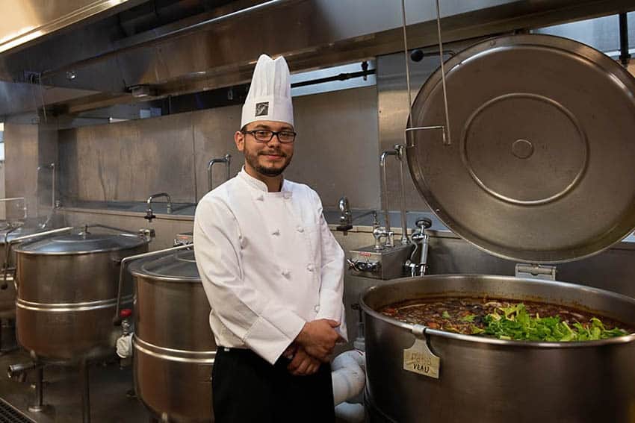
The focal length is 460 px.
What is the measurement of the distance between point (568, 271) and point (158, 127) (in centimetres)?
374

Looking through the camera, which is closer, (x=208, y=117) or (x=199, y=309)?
(x=199, y=309)

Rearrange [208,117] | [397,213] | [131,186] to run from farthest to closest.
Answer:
[131,186], [208,117], [397,213]

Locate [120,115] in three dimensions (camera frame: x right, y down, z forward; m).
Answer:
(-2.08, -1.02, 4.85)

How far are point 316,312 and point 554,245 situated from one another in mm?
958

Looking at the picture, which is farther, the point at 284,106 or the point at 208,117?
the point at 208,117

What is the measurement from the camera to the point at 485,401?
1.15 metres

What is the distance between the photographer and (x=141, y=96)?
148 inches

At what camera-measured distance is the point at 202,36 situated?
2.98 m

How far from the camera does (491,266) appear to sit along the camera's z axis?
2.23 metres

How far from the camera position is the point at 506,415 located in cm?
113

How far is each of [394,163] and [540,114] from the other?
1.07 m

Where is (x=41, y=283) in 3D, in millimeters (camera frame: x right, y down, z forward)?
(-1672, 434, 2777)

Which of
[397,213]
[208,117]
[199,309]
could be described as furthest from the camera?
[208,117]

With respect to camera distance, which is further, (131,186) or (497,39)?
(131,186)

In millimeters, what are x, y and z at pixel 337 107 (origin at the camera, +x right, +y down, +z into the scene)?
(137, -726, 3184)

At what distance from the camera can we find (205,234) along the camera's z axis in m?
1.53

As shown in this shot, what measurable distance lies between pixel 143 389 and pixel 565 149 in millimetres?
2127

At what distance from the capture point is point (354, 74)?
10.0 feet

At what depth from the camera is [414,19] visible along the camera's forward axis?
2.19m

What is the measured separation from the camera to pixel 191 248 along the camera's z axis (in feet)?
8.71

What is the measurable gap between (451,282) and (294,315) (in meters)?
0.75

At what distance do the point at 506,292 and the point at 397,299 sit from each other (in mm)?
440
